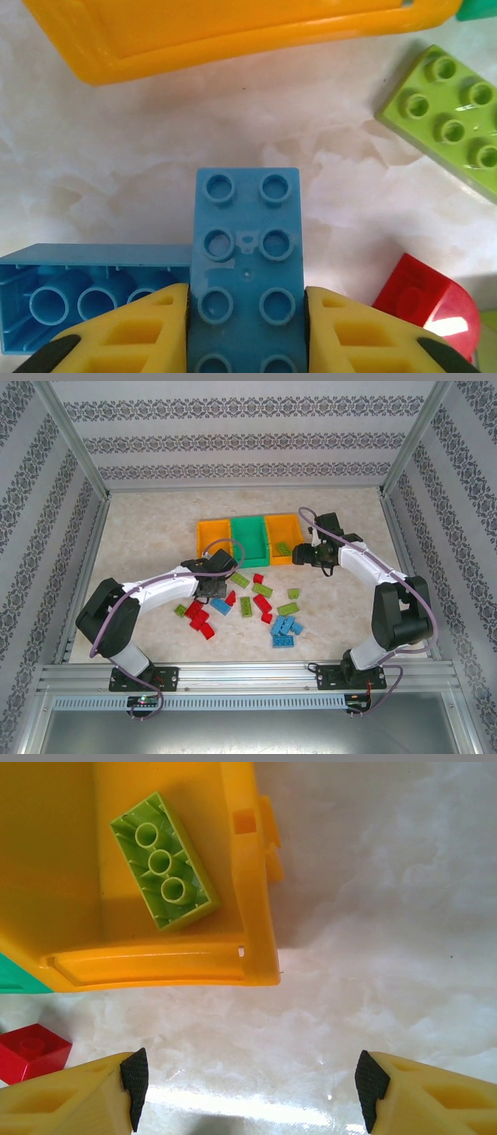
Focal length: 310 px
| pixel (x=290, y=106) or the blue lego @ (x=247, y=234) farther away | Pixel (x=290, y=106) |
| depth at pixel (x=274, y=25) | 91mm |
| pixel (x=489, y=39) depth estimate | 124mm |
